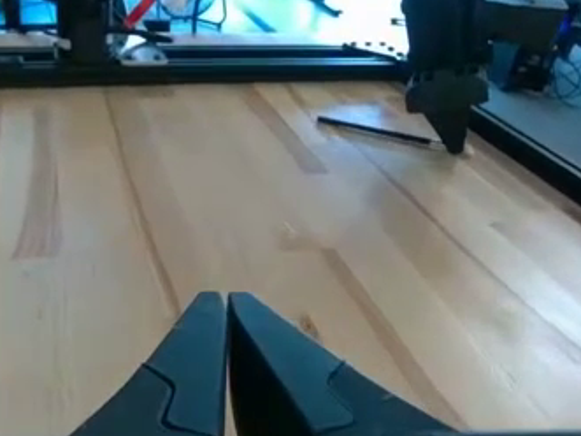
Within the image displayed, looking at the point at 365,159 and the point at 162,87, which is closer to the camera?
the point at 365,159

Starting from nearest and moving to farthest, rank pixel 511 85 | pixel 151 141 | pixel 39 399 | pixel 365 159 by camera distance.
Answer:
pixel 39 399 < pixel 151 141 < pixel 365 159 < pixel 511 85

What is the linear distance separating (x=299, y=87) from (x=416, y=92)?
0.172 meters

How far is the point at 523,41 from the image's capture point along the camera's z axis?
1.629 ft

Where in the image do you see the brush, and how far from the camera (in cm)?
(378, 132), 56.6 cm

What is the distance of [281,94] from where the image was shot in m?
0.617

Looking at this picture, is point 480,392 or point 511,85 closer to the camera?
point 480,392

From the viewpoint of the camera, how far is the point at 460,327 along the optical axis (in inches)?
13.85

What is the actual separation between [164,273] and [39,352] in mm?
92

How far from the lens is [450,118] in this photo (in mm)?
525

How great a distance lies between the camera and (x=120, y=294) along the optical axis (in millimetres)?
320

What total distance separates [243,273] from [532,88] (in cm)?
343.4

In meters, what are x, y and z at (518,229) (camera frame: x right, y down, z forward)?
(0.163, 0.008, 0.457)

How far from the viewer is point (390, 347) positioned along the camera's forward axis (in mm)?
327

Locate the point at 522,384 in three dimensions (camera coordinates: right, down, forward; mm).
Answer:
(117, 86, 323)

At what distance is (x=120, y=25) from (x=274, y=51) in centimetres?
19.0

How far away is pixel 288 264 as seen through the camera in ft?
1.221

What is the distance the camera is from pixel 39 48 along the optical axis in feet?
1.901
